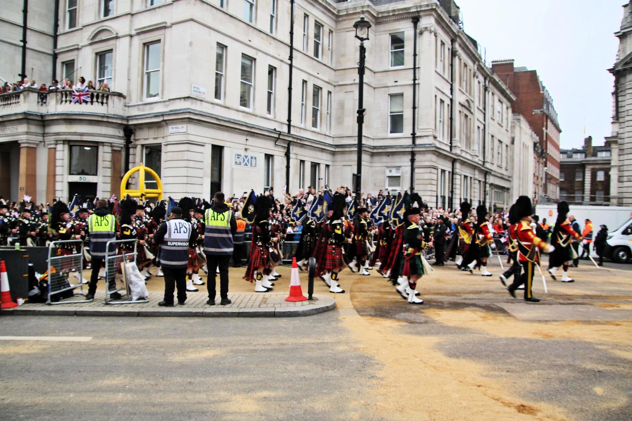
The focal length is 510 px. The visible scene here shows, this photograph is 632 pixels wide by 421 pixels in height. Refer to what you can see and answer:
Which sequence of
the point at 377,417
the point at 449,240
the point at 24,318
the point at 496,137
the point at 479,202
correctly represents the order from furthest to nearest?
the point at 496,137 → the point at 479,202 → the point at 449,240 → the point at 24,318 → the point at 377,417

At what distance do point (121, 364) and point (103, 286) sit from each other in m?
6.17

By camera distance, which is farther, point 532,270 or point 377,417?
point 532,270

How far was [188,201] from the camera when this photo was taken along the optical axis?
1111 cm

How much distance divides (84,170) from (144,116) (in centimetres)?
347

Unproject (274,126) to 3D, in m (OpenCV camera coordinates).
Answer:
(-2.07, -4.22, 25.53)

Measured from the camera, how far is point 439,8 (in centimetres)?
3150

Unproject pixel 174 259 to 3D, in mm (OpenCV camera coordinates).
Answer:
(-2430, 847, 8789)

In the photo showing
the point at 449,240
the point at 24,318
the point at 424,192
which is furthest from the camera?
the point at 424,192

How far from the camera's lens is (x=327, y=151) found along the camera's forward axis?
3048 cm

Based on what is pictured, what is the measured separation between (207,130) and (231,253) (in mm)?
13070

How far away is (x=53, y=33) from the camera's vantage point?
25844mm

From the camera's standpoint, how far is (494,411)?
4.60 metres

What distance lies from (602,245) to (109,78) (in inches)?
870

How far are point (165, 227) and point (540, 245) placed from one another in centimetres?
716

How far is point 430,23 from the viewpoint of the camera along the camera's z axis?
31.3 meters

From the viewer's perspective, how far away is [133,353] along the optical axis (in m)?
6.26

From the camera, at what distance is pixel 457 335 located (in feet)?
24.1

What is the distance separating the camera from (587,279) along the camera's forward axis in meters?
14.4

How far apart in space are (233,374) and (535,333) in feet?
15.0

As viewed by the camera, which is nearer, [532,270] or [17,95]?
[532,270]

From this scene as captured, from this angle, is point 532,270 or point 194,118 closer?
point 532,270

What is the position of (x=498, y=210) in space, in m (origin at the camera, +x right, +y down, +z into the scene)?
(18.97, 0.02, 52.97)
